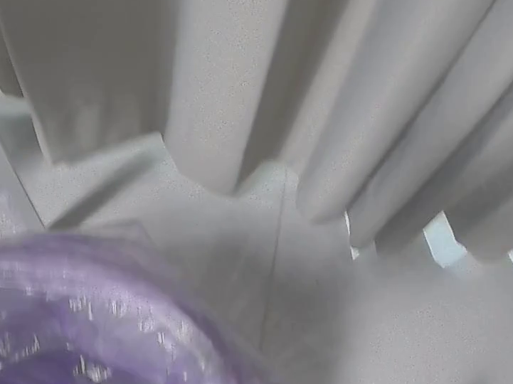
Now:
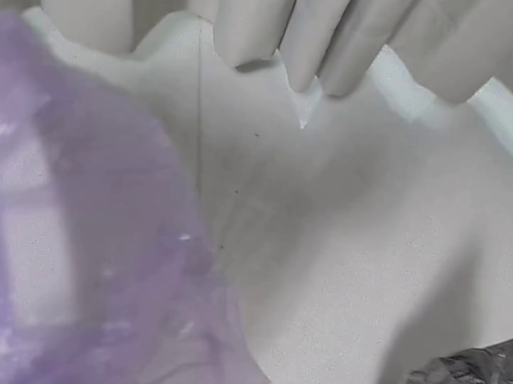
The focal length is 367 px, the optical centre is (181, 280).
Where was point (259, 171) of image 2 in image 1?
[314, 310]
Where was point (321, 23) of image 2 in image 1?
[383, 210]
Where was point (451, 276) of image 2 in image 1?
out of view
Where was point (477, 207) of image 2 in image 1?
[489, 354]
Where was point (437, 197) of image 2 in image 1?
[455, 344]
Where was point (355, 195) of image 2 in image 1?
[386, 339]
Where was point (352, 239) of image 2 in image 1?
[376, 375]
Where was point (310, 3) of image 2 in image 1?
[377, 194]
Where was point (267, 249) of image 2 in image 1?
[309, 375]
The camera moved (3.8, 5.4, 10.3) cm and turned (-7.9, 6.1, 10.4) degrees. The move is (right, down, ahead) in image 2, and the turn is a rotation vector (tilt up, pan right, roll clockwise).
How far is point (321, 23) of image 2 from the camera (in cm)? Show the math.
Same point in image 1: (383, 210)
Lens distortion: too large to triangulate
Depth ~ 24.8 cm
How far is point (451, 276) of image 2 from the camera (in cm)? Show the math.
Same point in image 1: out of view, so can't triangulate
Depth ~ 32.5 cm
